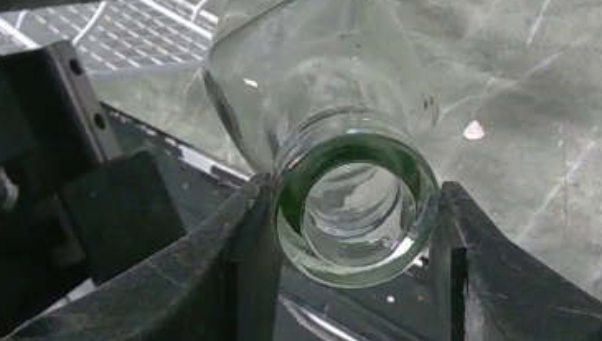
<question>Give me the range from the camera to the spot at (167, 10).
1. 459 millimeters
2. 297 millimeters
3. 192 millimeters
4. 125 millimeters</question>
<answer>1</answer>
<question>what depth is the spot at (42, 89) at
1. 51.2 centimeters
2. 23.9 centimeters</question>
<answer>2</answer>
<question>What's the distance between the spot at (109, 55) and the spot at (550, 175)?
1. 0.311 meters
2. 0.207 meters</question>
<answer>1</answer>
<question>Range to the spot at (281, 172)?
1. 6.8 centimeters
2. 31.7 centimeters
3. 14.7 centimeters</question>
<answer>3</answer>
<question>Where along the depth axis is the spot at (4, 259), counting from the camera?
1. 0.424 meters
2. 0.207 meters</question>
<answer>2</answer>
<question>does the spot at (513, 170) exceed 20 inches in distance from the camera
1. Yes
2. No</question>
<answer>2</answer>
